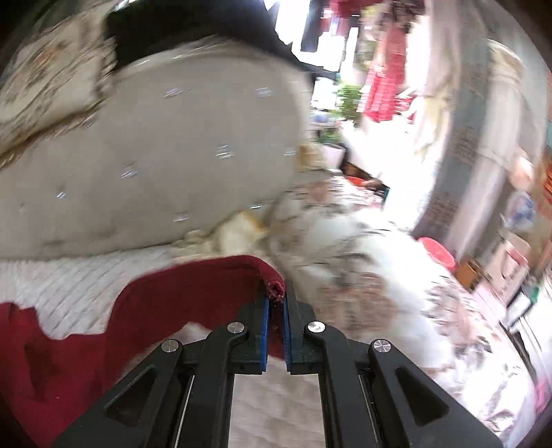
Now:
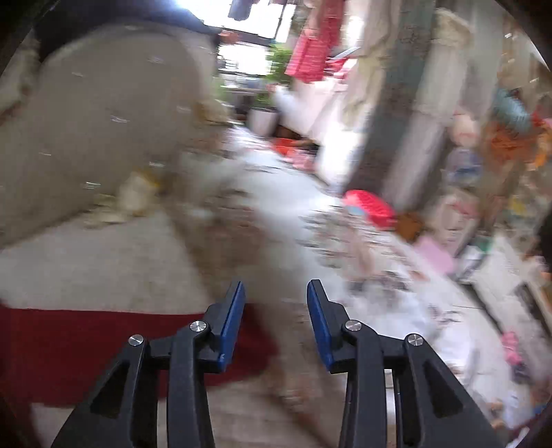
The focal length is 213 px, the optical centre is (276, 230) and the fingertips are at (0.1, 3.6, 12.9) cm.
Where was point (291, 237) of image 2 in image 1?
[416, 308]
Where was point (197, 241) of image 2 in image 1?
[314, 300]
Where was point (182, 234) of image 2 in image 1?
[293, 288]
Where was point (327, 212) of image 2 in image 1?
[441, 284]
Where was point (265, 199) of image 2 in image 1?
[388, 266]
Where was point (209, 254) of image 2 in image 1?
[331, 315]
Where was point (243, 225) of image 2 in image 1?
[369, 292]
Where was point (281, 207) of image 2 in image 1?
[400, 275]
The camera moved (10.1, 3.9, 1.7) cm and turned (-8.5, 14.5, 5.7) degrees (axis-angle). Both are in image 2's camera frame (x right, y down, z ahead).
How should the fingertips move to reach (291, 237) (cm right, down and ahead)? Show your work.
Match in image 1: (416, 308)
Lens distortion: too large to triangulate
Estimated depth ≈ 24.2 cm
Right of the camera = (x − centre x) × depth ÷ focal length = (291 − 276) × 24.2 ÷ 213 = 1.7 cm
Down from the camera = (y − centre y) × depth ÷ focal length = (237 − 230) × 24.2 ÷ 213 = 0.8 cm
Offset = (right, down, depth) − fingertips = (1.7, 0.8, 24.2) − (0.1, 3.6, 12.9) = (1.6, -2.8, 11.3) cm
Would the fingertips close on that exact spot? no
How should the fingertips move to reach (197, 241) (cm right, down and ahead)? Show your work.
Match in image 1: (314, 300)
Lens distortion: too large to triangulate
Estimated depth ≈ 31.5 cm
Right of the camera ≈ -12.4 cm
Down from the camera ≈ 1.7 cm
Offset = (right, down, depth) − fingertips = (-12.4, 1.7, 31.5) − (0.1, 3.6, 12.9) = (-12.5, -1.9, 18.6) cm
Would the fingertips close on that exact spot? no
